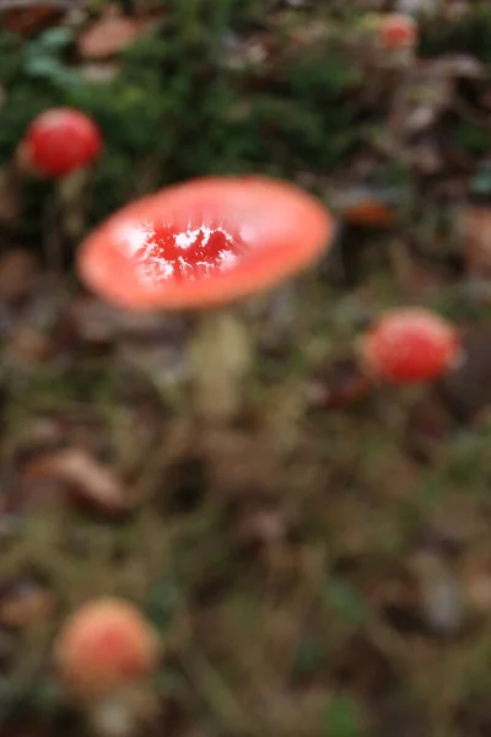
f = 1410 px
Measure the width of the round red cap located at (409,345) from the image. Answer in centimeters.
Around 4.8cm across.
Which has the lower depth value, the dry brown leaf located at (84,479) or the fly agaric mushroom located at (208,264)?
I'd say the fly agaric mushroom.
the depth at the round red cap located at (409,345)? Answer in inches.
Approximately 26.5in.
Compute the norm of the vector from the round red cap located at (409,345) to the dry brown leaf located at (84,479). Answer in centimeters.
Close to 17.5cm.
